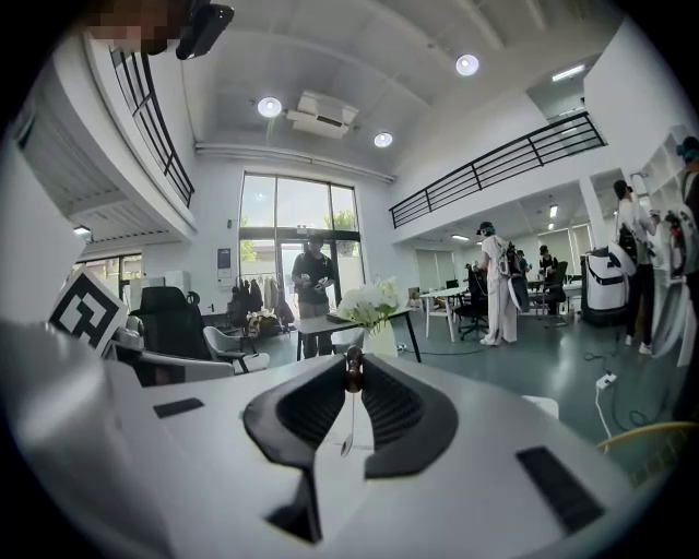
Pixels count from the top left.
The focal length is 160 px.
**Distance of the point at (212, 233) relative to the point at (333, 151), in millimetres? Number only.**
4141

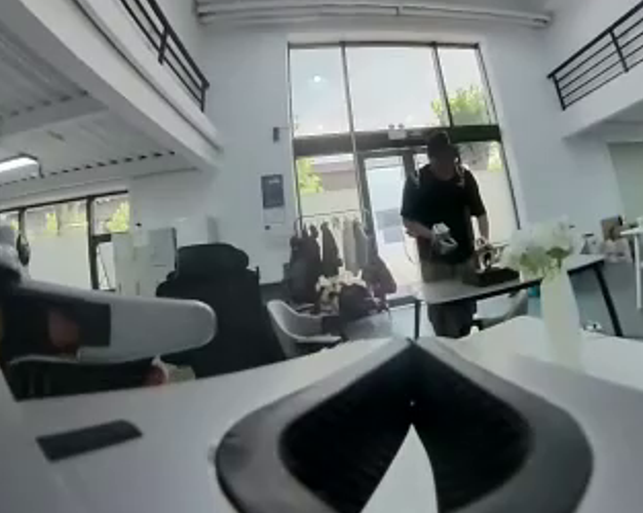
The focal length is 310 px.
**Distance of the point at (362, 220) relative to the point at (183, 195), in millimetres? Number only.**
2544

